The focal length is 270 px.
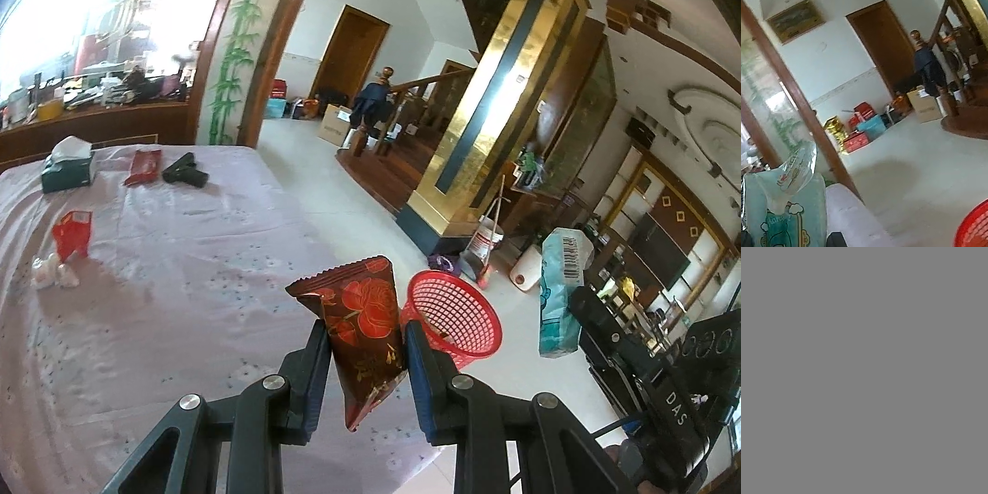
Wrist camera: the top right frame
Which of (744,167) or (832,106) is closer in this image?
(744,167)

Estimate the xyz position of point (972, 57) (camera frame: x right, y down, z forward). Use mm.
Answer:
(1477, -905, 3236)

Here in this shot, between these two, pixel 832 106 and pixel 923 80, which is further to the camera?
pixel 832 106

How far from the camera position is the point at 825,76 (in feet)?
15.57

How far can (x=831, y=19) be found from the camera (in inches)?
186.37

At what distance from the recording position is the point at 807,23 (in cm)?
460.0

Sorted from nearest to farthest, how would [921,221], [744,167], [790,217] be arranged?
[790,217]
[744,167]
[921,221]

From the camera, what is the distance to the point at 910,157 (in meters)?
2.98

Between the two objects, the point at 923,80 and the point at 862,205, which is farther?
the point at 923,80

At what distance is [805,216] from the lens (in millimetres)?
113

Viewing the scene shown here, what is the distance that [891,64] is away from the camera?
512.7 cm

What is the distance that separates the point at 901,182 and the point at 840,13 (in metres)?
3.56

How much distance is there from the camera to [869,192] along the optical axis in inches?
103.03

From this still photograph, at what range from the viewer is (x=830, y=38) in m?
4.75

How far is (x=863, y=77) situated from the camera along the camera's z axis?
4949 mm

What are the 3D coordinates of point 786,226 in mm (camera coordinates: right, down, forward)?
(-34, 47, 109)

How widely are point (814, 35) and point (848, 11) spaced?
2.789ft

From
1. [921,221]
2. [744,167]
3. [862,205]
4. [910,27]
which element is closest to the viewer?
[862,205]

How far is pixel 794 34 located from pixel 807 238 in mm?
4893

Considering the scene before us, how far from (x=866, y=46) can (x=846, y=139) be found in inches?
74.77

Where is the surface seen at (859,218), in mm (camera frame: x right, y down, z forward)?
(-6, 240, 643)

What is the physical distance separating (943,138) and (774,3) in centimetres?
370.6

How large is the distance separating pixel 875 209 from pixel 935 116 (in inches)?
74.52
